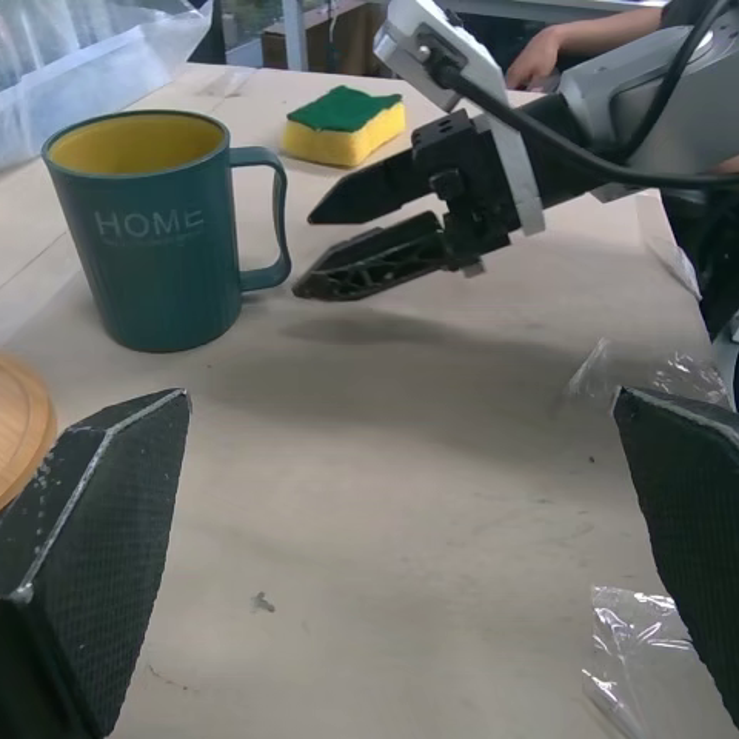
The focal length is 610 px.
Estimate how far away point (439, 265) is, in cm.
28.1
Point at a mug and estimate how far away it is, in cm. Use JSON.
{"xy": [162, 230], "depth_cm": 25.6}
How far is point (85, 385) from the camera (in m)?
0.28
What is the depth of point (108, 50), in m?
0.52
